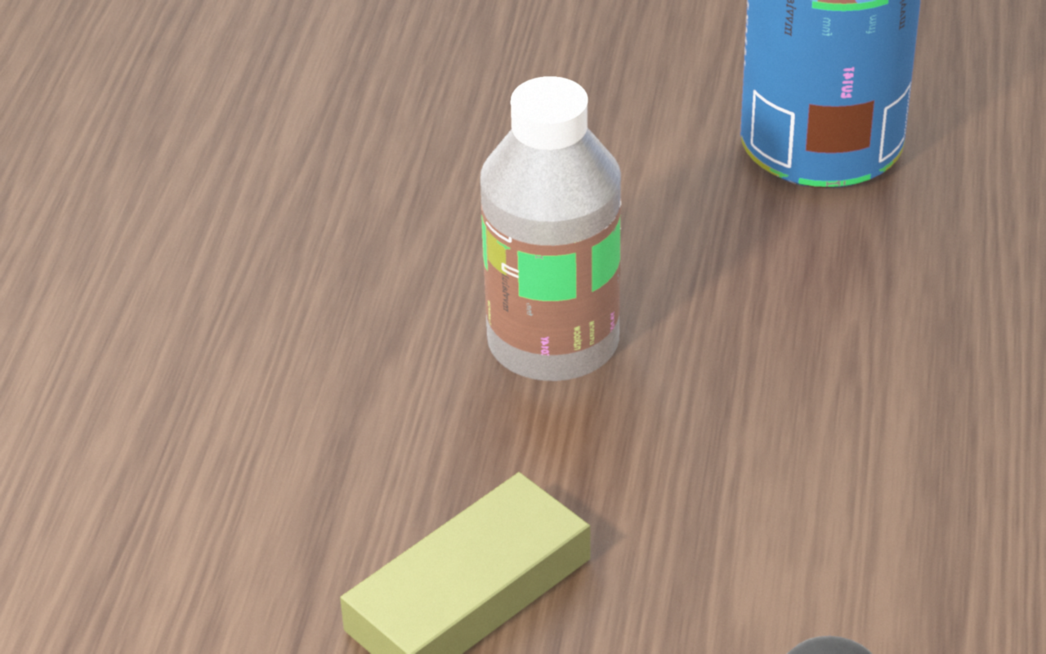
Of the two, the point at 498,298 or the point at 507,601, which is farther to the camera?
the point at 498,298

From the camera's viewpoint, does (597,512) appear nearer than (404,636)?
No

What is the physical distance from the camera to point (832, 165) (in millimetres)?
1059

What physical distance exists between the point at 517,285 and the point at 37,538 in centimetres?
21.7

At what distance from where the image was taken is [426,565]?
34.80 inches

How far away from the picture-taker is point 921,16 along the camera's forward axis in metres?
1.17

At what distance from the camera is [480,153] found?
1.10 m

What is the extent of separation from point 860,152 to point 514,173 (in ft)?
0.67

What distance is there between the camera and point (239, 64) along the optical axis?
1.16 m

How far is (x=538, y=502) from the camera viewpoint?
90.6cm

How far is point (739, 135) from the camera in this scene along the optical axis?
43.54 inches

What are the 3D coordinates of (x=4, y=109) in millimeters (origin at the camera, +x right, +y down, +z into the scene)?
(-252, -105, 1133)

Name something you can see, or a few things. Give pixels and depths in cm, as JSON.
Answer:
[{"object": "bottle", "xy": [552, 238], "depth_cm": 93.2}]

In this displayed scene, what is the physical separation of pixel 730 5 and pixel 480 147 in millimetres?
168

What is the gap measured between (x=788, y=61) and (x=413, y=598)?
1.020ft

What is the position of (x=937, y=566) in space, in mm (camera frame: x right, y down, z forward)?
(161, 93, 905)

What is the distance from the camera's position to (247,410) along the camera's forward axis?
38.45 inches
